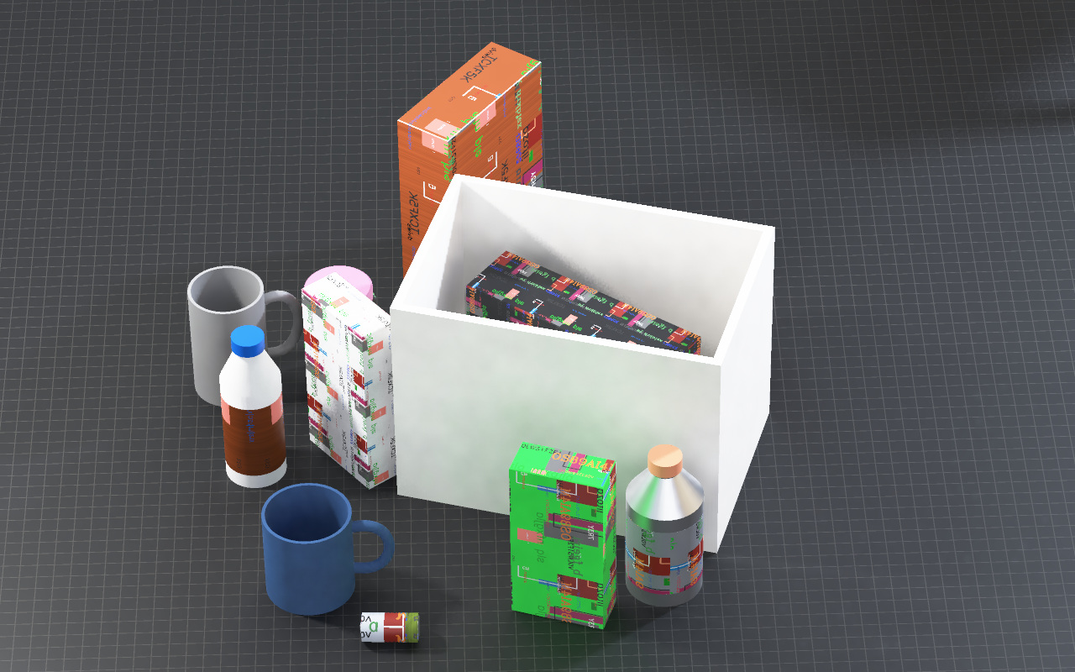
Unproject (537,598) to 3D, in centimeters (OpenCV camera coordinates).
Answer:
(0.0, 23.1, 386.7)

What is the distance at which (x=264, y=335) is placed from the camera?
408.2 centimetres

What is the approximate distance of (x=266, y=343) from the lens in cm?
409.4

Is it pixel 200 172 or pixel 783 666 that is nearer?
pixel 783 666

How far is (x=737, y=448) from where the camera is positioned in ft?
12.973

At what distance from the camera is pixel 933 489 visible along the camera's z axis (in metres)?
4.004

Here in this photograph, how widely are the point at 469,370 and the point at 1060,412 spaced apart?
0.582 metres

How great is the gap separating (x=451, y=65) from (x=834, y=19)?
15.90 inches

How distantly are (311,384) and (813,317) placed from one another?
507 mm

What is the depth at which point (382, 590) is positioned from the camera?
3908mm

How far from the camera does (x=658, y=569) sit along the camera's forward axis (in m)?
3.860

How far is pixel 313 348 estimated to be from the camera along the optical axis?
397.9 centimetres

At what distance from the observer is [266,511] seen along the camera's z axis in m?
3.871

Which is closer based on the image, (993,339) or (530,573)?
(530,573)

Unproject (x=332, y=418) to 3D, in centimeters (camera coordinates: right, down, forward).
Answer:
(-18.7, 7.5, 401.0)

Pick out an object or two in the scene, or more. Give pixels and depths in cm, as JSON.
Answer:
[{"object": "battery", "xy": [390, 627], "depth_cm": 384.0}, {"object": "mug", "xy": [314, 548], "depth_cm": 383.5}]

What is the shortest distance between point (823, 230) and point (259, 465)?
2.130 ft

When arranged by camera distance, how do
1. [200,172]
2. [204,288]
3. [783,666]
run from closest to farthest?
[783,666]
[204,288]
[200,172]
